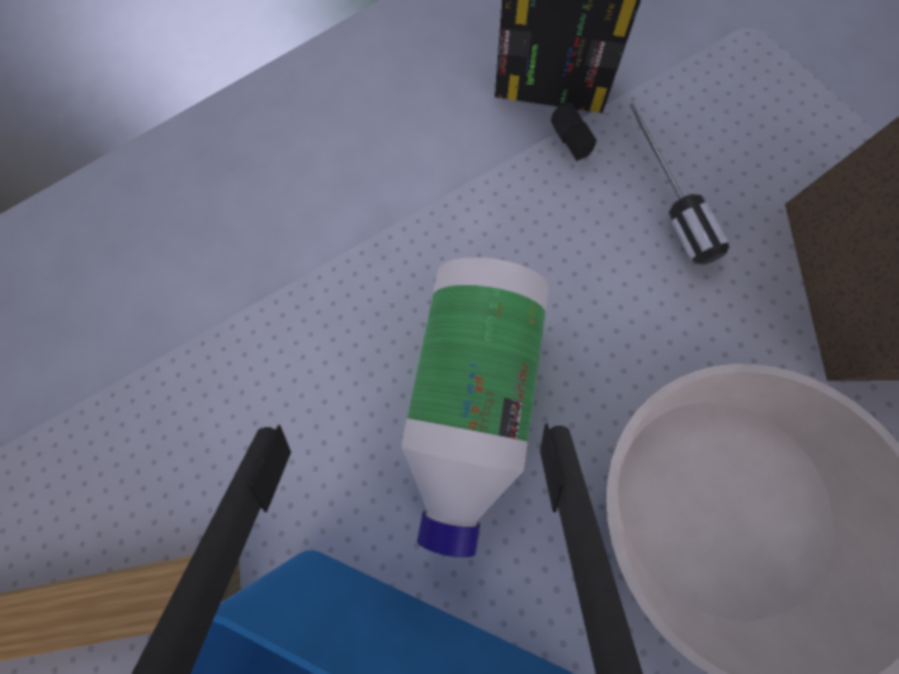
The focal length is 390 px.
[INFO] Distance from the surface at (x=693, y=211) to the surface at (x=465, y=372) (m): 0.178 m
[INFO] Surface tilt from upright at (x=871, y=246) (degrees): 0 degrees
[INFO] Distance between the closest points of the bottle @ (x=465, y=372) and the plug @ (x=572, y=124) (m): 0.110 m
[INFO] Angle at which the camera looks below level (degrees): 75 degrees
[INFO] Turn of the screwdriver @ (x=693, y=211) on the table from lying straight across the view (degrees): 73 degrees
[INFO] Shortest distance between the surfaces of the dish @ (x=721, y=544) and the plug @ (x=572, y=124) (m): 0.160 m
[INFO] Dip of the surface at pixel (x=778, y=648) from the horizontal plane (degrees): 70 degrees
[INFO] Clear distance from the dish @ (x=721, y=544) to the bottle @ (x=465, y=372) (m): 0.040 m
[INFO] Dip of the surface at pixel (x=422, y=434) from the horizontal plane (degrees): 37 degrees
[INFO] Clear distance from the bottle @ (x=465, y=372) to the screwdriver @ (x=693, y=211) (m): 0.098 m
